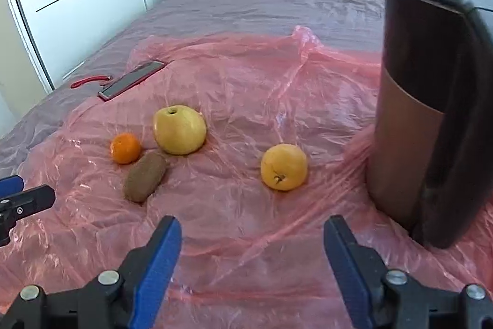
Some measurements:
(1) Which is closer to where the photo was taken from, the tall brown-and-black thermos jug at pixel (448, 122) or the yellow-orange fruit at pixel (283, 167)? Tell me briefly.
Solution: The tall brown-and-black thermos jug sits closer.
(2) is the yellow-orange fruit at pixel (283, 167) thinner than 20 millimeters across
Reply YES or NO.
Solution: NO
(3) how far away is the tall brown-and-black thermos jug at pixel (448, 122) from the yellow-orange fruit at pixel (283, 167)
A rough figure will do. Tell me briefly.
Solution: I get 178 millimeters.
